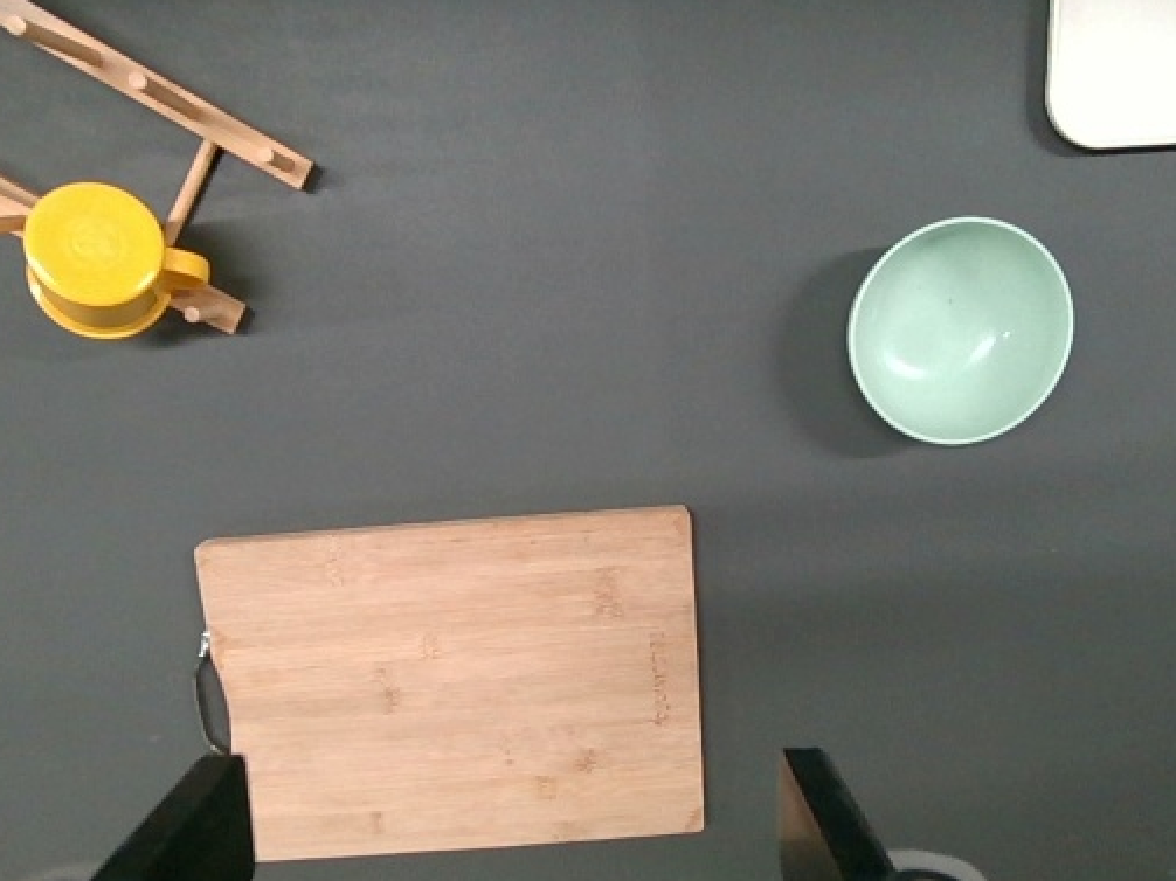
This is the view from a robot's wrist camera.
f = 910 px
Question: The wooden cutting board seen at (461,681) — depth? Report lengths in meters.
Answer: About 0.620 meters.

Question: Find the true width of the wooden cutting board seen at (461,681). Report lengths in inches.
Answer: Best guess: 12.7 inches.

